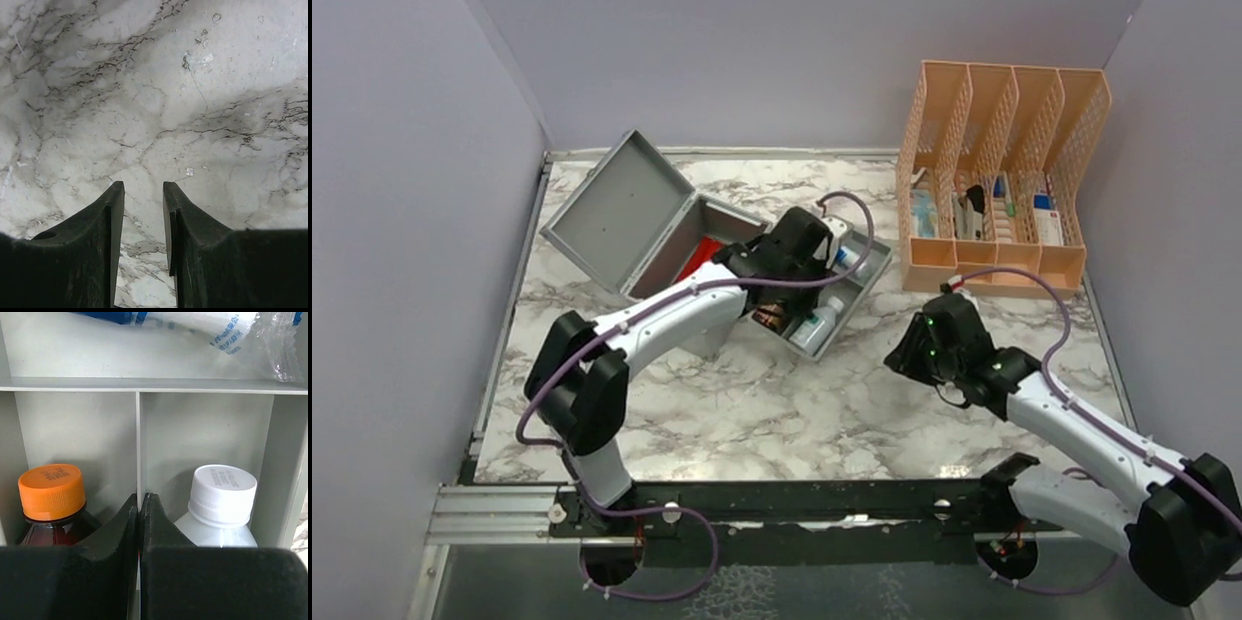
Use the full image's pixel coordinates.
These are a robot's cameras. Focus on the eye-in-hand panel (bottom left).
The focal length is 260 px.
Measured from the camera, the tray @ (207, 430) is 180 mm away.
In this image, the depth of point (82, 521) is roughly 155 mm.
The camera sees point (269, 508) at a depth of 178 mm.
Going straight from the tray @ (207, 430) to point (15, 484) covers 132 mm.
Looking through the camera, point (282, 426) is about 162 mm away.
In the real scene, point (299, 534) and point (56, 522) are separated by 273 mm, point to point.
